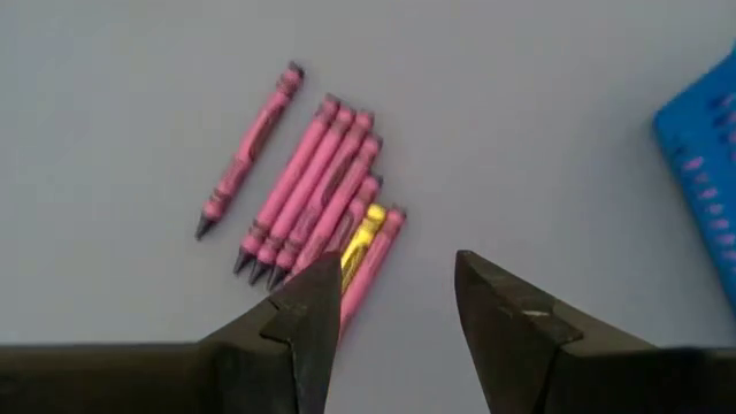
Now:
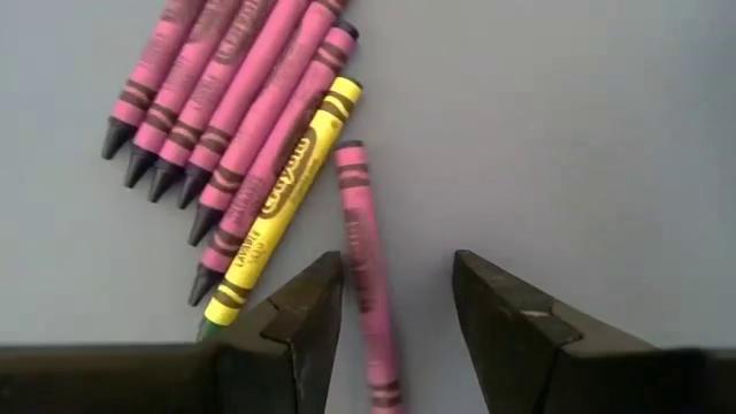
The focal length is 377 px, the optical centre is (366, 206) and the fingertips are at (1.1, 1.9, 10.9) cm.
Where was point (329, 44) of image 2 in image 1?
[366, 187]
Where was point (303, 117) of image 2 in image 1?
[348, 233]
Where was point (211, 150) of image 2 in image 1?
[289, 256]
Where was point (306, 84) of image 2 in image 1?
[348, 211]
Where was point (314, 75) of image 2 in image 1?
[355, 207]
